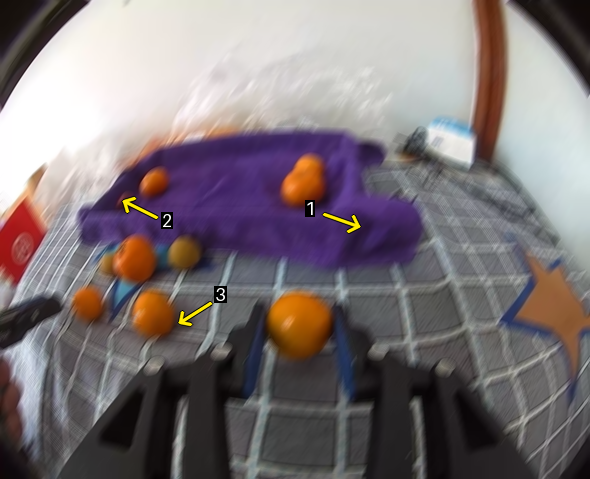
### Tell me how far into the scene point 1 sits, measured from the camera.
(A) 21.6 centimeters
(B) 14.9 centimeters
B

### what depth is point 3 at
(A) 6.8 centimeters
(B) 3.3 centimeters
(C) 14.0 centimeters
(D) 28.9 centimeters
C

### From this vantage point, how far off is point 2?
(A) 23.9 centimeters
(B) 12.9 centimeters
A

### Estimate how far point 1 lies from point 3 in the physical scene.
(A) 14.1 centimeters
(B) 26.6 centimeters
A

